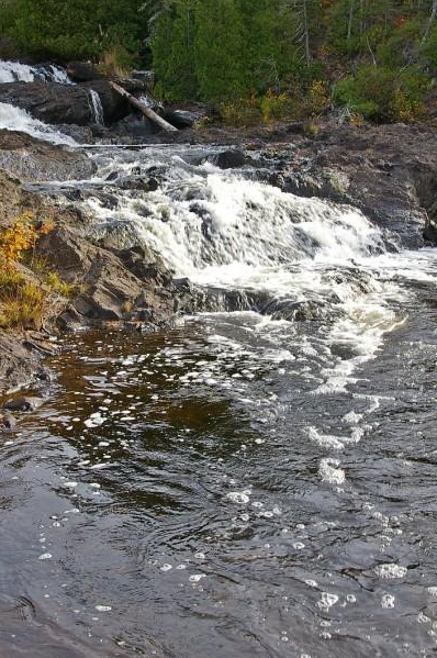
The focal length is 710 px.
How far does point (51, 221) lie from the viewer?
40.8 ft

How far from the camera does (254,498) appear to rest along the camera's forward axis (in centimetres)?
587

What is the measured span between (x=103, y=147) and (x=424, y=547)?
65.5 ft

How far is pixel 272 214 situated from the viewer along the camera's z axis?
16.7 m

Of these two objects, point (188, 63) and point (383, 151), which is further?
point (188, 63)

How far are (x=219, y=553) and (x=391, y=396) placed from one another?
3665mm

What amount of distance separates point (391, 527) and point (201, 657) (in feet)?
6.44

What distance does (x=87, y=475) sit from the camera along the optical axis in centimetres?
622

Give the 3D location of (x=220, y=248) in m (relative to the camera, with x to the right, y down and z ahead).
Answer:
(0.03, -1.69, 14.98)

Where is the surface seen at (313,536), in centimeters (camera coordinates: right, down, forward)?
(69, 152, 532)

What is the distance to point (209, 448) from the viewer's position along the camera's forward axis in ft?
22.2

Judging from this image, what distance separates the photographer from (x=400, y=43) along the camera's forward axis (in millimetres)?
30848

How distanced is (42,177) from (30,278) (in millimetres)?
8593

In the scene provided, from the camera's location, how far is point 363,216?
60.2 ft

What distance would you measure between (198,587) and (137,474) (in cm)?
165

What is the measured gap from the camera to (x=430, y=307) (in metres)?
12.2

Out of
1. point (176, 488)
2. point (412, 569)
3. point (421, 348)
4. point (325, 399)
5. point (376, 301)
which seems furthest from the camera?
point (376, 301)

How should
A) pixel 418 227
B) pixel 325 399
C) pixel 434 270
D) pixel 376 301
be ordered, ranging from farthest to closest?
pixel 418 227 > pixel 434 270 > pixel 376 301 > pixel 325 399

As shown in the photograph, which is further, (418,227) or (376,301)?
(418,227)

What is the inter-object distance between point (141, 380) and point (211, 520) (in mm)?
3158

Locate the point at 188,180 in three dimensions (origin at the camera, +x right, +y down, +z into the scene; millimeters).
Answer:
(-762, -3733, 17777)

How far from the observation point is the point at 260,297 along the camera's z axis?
40.0 feet

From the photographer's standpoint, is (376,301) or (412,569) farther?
(376,301)
